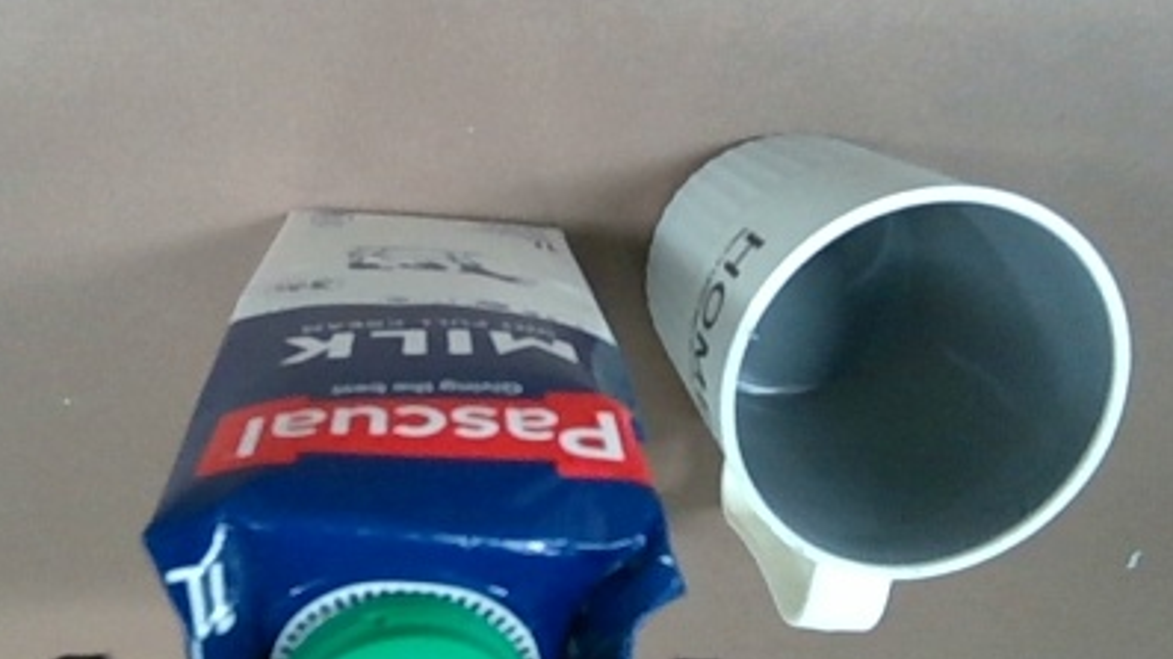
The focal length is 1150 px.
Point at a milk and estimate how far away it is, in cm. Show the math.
Pixel: (409, 568)
Opposite edges: (175, 608), (663, 608)
Size in pixels = 663 - 175 = 488 px
Physical size ≈ 5.6 cm
Depth = focal length · physical size / size in pixels = 1150 · 5.6 / 488 = 13.2 cm
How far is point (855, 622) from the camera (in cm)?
25.0
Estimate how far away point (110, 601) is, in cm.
33.7
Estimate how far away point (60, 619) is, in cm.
33.8
